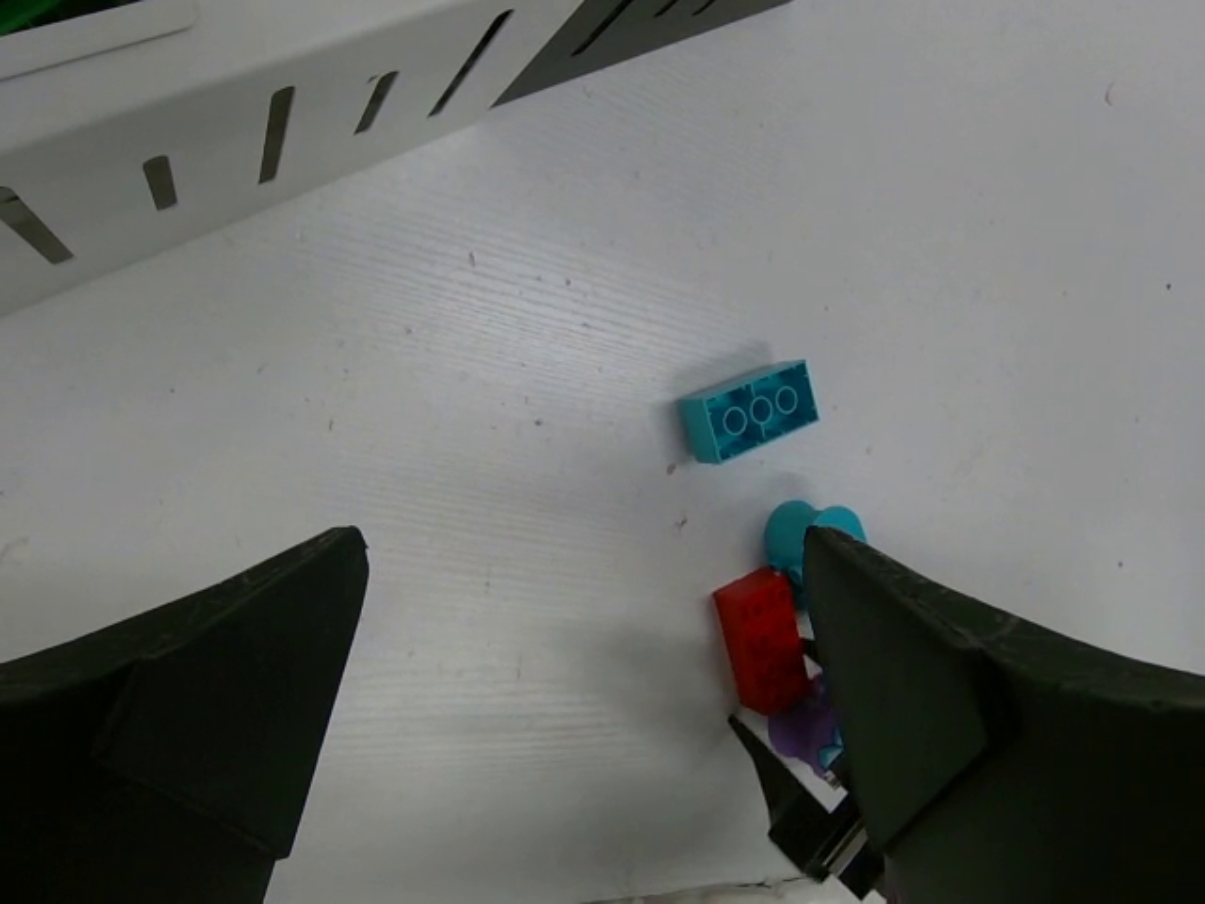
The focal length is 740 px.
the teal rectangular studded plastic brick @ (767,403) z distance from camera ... 0.351 m.
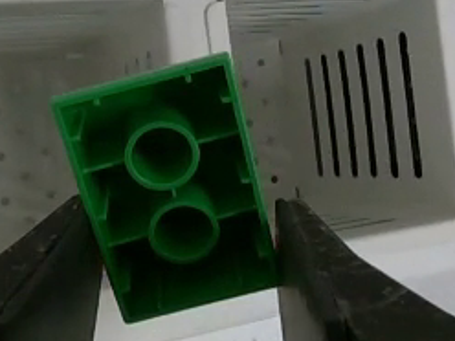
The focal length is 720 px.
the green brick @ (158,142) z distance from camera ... 0.138 m.
